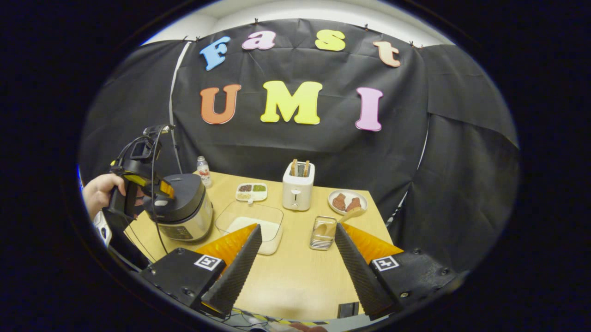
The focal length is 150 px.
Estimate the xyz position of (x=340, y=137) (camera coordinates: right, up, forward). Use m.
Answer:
(0.253, 0.214, 0.826)

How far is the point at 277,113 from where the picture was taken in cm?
82.3

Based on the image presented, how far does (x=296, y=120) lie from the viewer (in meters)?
0.834

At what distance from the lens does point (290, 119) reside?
831 millimetres

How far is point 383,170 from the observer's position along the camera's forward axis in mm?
867

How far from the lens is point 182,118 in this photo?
767 mm

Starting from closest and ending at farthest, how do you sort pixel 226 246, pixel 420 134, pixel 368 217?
pixel 226 246 < pixel 368 217 < pixel 420 134

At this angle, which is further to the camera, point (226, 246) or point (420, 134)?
point (420, 134)

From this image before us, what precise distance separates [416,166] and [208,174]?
132.8 centimetres

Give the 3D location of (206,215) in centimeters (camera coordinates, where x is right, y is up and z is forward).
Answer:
(-31.9, -18.1, 42.6)

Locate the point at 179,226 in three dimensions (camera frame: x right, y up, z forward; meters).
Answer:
(-0.353, -0.193, 0.307)

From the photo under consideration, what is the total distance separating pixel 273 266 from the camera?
1.199 ft

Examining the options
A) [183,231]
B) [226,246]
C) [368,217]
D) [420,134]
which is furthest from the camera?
[420,134]

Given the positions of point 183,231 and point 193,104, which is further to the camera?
point 193,104

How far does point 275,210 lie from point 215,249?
0.560m

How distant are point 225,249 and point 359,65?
1.062 m

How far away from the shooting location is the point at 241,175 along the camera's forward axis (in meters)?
0.981

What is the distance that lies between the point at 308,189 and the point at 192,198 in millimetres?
434

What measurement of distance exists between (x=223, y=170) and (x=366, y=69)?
1.234 m

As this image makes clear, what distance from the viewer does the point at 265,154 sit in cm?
91.4

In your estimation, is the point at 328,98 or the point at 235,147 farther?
the point at 235,147

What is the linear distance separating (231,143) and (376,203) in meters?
1.127

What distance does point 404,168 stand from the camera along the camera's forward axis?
0.825m
